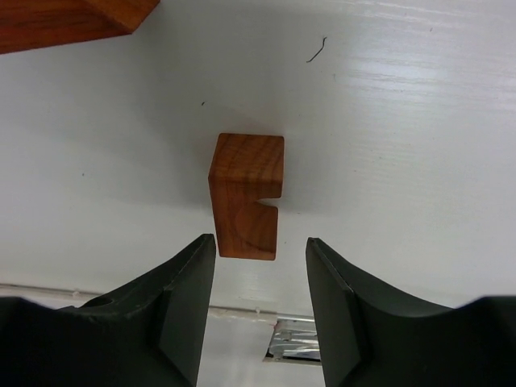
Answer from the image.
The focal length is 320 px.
In the wrist camera image, does the notched block seen at [246, 197] need to be moved right or left to be at the wedge? -> left
The notched block seen at [246, 197] stays put while the wedge is moved to it. Is that move closer to the camera or farther from the camera? -> farther
is a 4.2 centimetres opening between the fingers too small for the notched block seen at [246, 197]? -> No.
Assuming the notched block seen at [246, 197] stays put, should the wedge be carried down or up in the picture to reach it? -> down
